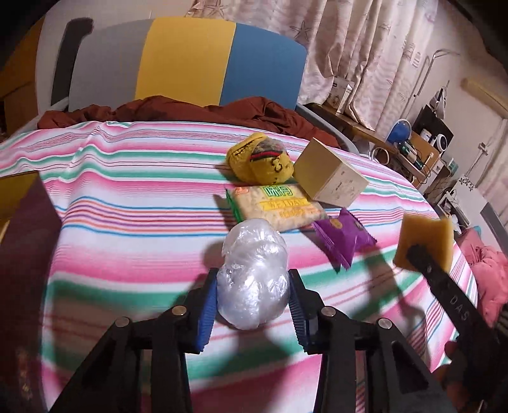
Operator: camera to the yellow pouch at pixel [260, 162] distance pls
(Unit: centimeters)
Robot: Depth: 18.1 centimeters.
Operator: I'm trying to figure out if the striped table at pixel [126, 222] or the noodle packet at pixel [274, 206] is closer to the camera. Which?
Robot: The striped table, I think.
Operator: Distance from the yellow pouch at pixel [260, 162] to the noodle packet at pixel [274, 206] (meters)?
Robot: Approximately 0.045 meters.
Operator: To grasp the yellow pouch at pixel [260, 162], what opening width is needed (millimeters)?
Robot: It's about 59 millimeters across.
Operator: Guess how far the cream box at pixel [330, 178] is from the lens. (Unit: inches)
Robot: Roughly 7.3 inches.
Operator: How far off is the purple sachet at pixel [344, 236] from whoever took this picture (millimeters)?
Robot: Maybe 170 millimeters.
